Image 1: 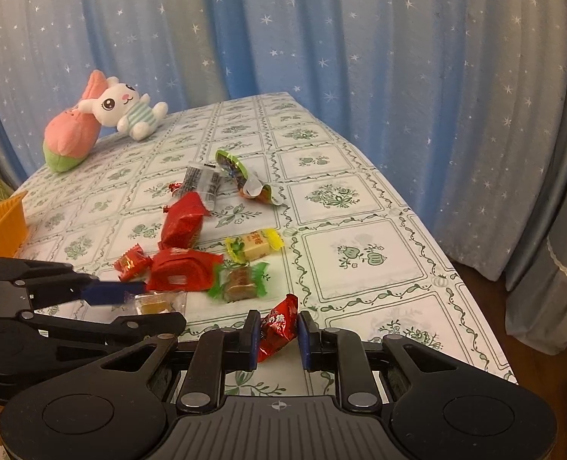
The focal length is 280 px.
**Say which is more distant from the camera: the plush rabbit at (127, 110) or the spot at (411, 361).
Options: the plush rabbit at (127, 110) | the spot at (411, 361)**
the plush rabbit at (127, 110)

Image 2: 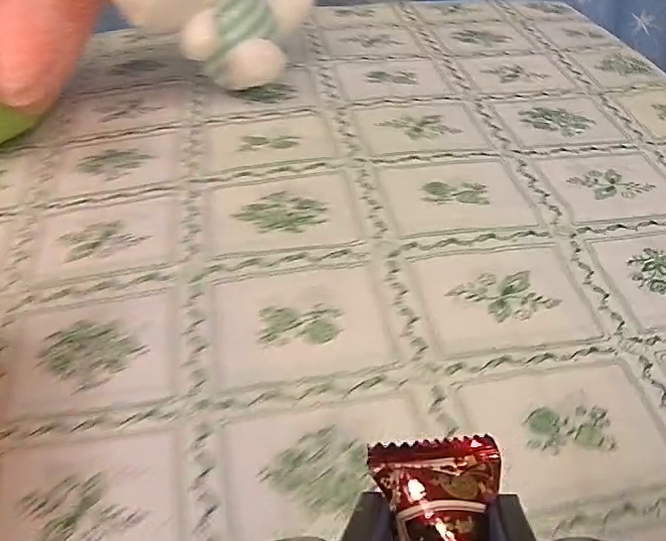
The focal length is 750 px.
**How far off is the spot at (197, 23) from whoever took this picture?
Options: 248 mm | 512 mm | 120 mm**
512 mm

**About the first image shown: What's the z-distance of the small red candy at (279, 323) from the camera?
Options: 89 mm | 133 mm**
133 mm

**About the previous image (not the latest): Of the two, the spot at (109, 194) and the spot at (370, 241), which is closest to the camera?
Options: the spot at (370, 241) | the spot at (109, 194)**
the spot at (370, 241)

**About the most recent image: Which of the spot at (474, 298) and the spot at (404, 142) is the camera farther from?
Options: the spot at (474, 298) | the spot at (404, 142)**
the spot at (404, 142)

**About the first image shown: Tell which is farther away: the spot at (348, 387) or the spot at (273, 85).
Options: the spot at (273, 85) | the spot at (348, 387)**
the spot at (273, 85)

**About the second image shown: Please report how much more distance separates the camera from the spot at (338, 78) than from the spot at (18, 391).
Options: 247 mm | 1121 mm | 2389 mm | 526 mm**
247 mm

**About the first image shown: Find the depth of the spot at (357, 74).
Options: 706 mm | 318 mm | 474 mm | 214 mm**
706 mm

